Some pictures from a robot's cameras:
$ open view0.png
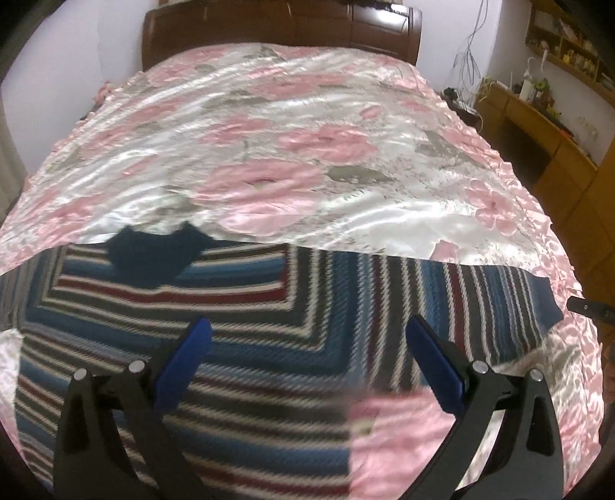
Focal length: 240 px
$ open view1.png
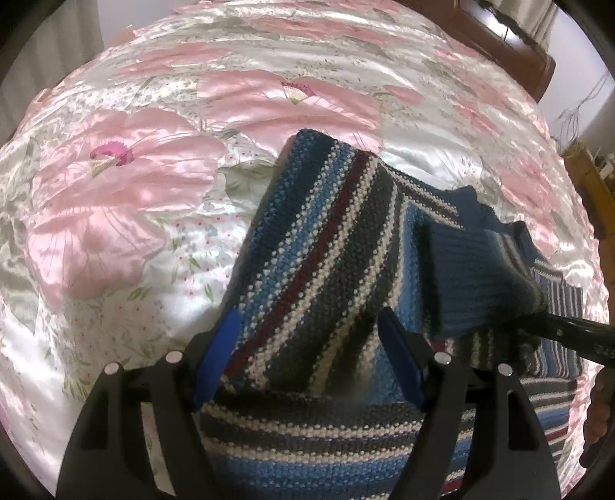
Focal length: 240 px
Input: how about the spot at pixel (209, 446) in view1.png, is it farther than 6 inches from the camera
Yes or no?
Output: No
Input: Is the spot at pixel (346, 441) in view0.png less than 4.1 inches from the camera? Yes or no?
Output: No
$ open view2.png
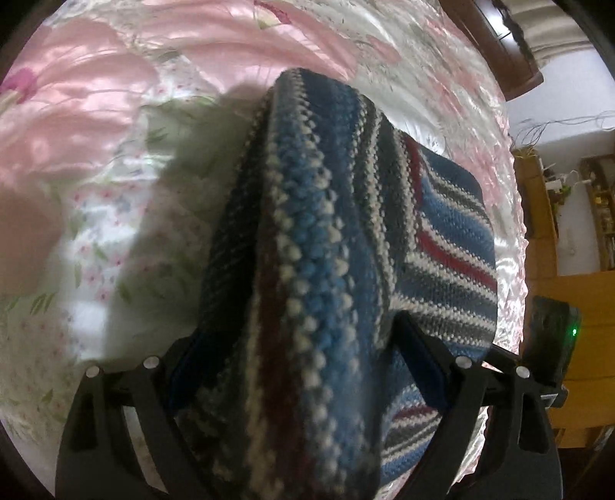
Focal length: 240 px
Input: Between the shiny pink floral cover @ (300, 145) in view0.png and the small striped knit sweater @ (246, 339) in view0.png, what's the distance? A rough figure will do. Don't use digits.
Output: Fifteen inches
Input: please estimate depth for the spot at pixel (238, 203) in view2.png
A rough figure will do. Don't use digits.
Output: Three inches
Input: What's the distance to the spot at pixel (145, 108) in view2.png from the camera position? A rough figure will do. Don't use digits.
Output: Three inches
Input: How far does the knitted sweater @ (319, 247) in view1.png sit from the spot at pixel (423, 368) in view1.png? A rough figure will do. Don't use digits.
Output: Three inches
